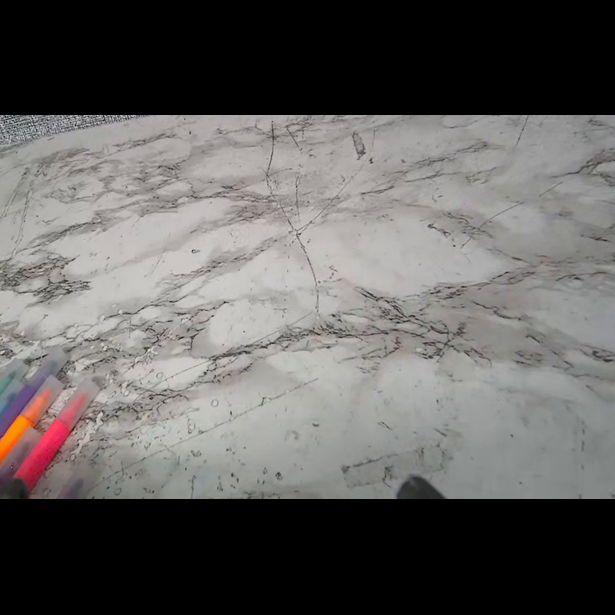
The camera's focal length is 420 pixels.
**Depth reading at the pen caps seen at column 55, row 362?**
13 in

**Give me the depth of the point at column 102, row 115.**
24 in

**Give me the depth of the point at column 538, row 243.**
14 in

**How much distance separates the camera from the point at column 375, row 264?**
14 in

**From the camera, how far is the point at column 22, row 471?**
11 in

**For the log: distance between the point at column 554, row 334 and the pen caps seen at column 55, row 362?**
14 in

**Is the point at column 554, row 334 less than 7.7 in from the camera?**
no

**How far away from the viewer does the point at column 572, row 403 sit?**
11 in

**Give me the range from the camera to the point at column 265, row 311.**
13 in

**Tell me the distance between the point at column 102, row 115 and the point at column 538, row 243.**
25 in

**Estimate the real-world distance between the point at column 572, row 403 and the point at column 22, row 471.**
14 in

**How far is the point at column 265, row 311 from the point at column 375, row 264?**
4 in

